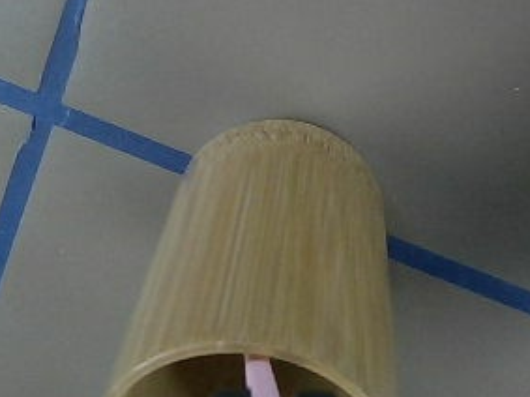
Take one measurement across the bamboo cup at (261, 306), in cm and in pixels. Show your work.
Physical size: about 7.3 cm
Edge pixels: (134, 316), (388, 297)
Size in the image = sqrt((388 - 134)^2 + (316 - 297)^2) = 255 px
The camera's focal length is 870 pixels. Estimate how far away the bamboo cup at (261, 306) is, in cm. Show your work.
Distance from the camera = focal length * physical size / size in the image = 870 * 7.3 / 255 = 24.9 cm
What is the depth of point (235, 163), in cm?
29.9
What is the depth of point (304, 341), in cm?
21.0
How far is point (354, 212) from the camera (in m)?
0.282
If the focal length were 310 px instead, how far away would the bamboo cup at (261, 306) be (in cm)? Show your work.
Distance from the camera = focal length * physical size / size in the image = 310 * 7.3 / 255 = 8.9 cm
